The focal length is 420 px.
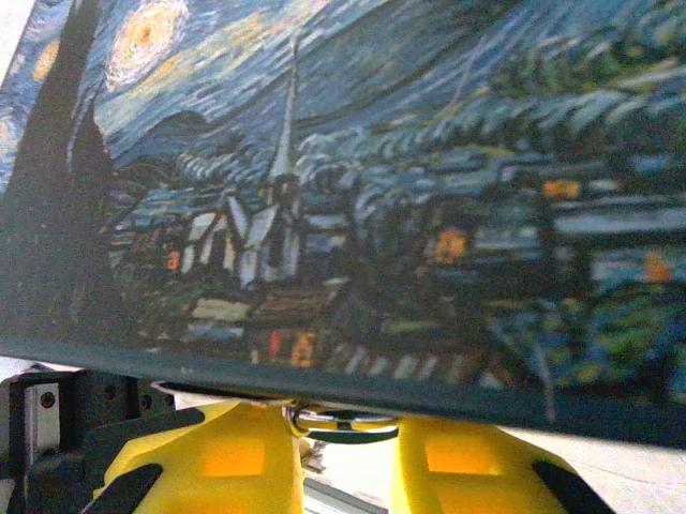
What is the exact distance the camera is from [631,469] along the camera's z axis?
0.608ft

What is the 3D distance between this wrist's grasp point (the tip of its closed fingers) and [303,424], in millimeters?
19

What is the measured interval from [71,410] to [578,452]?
223mm

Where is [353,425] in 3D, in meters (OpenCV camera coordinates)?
(0.003, 0.031, 0.078)

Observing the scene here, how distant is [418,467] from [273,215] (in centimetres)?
4.5

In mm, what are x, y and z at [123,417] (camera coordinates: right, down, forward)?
(-89, 66, 173)

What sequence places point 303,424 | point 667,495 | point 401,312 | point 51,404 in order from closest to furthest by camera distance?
point 401,312, point 303,424, point 51,404, point 667,495

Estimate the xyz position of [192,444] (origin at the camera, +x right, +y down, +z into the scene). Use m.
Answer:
(-0.024, 0.031, 0.069)

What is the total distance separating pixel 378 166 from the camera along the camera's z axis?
0.204 ft

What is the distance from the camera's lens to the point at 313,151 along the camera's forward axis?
0.07m

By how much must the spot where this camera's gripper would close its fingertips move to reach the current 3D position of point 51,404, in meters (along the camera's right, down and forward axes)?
(-0.110, 0.021, 0.066)

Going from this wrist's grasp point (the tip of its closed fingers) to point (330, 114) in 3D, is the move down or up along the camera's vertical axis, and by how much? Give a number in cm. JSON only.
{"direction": "up", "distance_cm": 5.8}

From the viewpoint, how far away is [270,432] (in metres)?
0.07

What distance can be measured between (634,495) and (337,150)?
0.725ft

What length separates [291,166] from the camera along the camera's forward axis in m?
0.07

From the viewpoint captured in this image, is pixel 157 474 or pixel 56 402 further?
pixel 56 402

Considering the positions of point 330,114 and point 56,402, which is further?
point 56,402

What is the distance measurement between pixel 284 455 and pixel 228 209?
0.140 ft

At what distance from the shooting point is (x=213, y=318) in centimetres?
7.0

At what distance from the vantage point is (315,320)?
6.1cm

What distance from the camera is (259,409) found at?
80mm

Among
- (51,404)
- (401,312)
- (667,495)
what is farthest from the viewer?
(667,495)

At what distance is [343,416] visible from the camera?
0.08 meters

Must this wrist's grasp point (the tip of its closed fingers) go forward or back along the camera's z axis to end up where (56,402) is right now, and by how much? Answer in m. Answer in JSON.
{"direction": "forward", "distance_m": 0.067}

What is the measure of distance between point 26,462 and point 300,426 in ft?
0.44

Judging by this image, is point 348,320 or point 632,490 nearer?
point 348,320

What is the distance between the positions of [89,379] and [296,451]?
13.8cm
